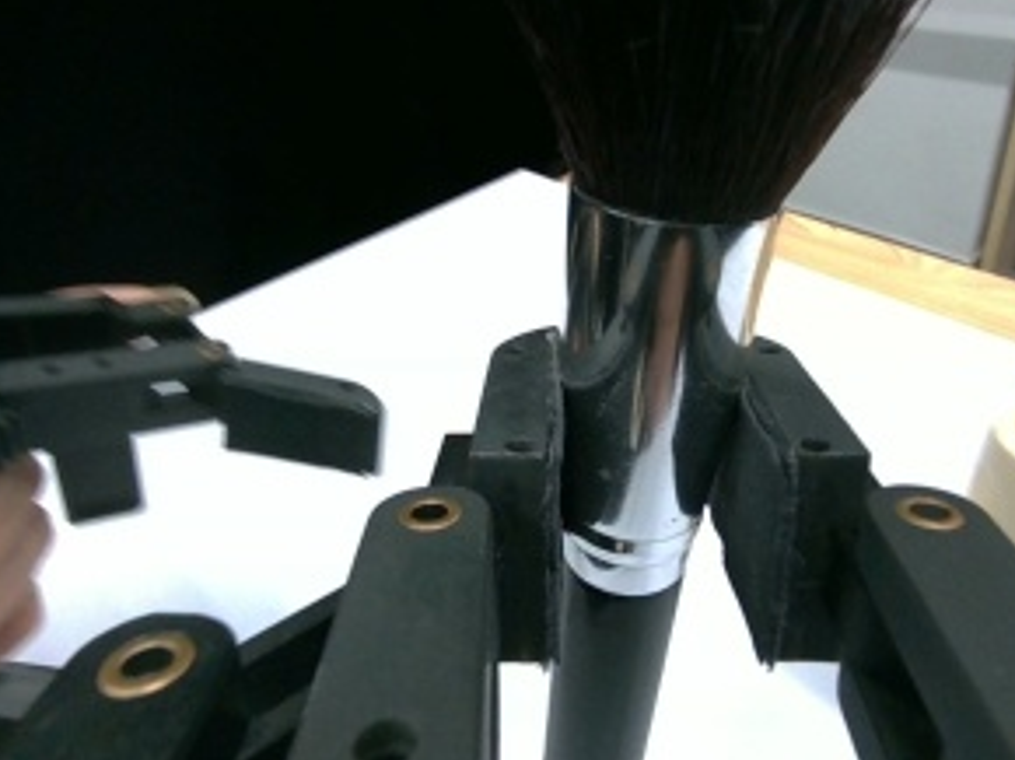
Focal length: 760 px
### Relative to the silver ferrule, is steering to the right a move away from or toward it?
Toward

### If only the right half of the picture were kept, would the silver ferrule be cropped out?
No

